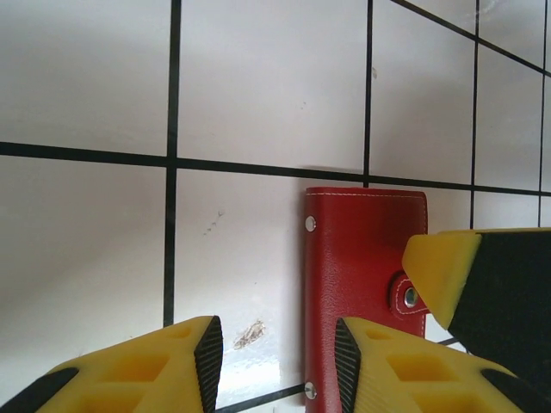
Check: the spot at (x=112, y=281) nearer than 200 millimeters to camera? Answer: yes
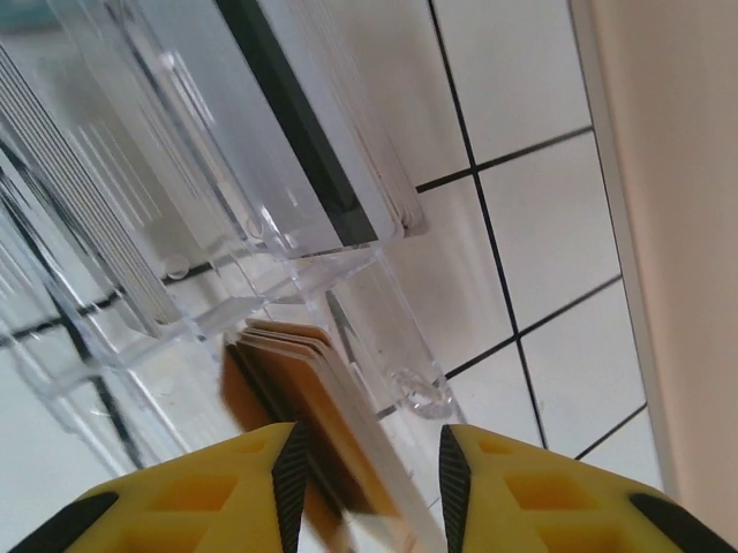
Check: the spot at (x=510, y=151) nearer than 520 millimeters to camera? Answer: yes
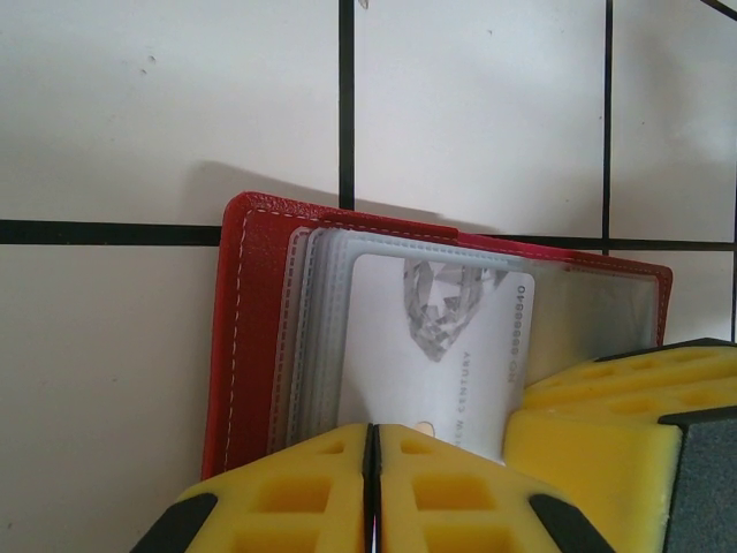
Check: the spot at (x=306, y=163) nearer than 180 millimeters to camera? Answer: yes
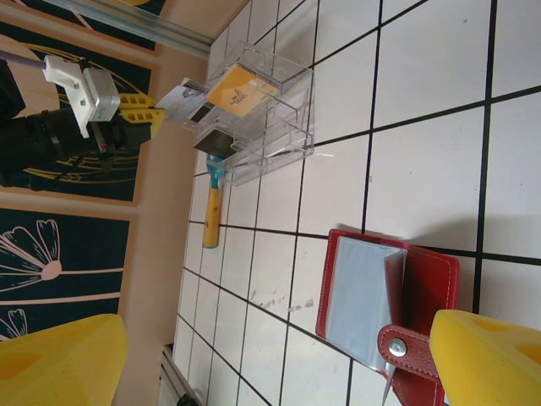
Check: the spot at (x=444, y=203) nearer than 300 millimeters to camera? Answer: yes
